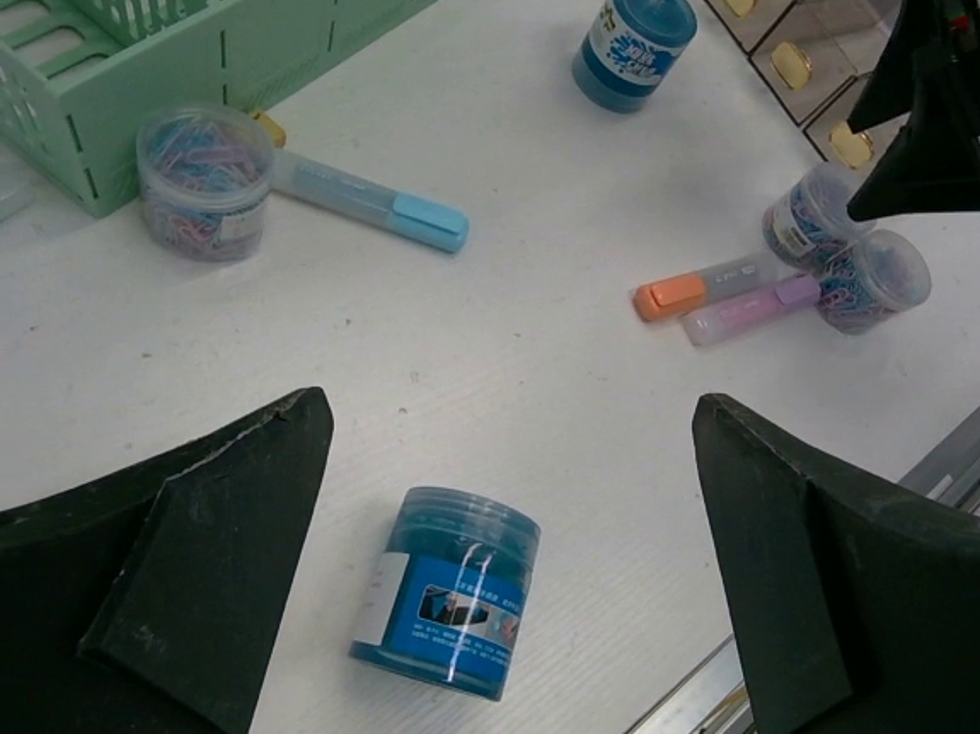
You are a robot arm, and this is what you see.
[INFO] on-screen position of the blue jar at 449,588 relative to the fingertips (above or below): below
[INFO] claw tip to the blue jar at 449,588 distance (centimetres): 14
